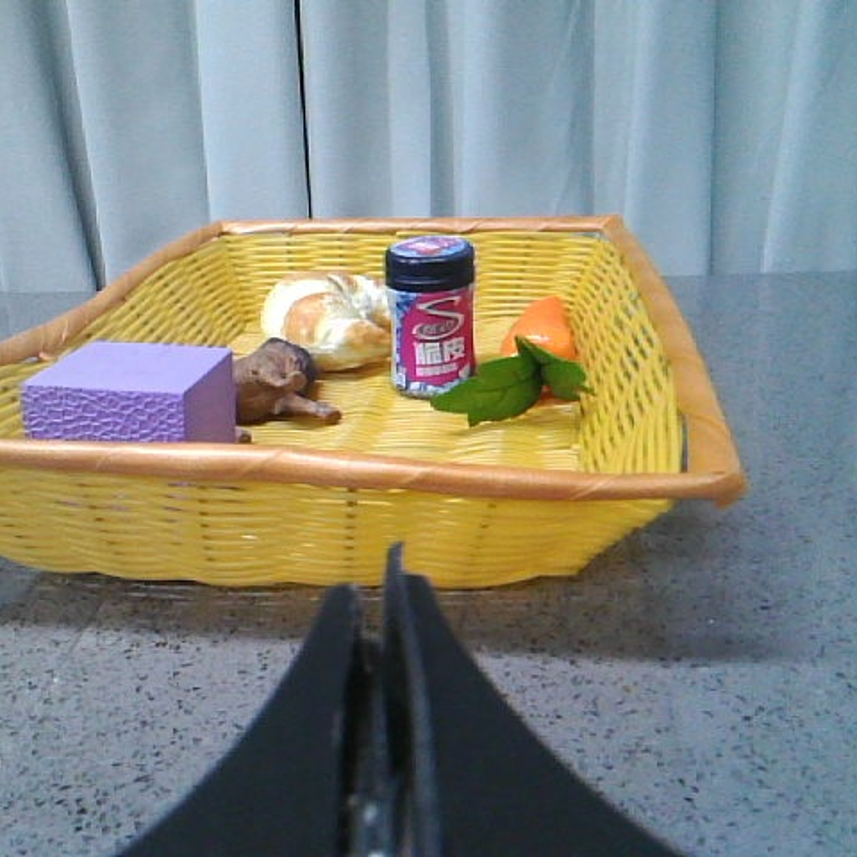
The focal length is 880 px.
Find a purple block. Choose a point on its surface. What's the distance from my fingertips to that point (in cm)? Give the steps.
Where the fingertips would meet: pixel (384, 649), depth: about 11.7 cm
Purple block: pixel (111, 391), depth: about 30.6 cm
Ahead = object depth - fingertip depth = 30.6 - 11.7 = 18.9 cm
Right of the fingertips: about -9.0 cm
Down from the fingertips: about -3.7 cm
Straight-line distance = sqrt(ahead^2 + right^2 + down^2) = sqrt(18.9^2 + (-9.0)^2 + (-3.7)^2) = 21.3 cm
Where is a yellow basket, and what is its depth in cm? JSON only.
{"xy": [507, 500], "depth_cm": 24.7}
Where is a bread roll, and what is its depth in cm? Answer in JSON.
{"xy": [334, 313], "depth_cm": 49.4}
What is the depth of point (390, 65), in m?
0.702
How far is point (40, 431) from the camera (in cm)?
31.5
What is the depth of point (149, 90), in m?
0.734
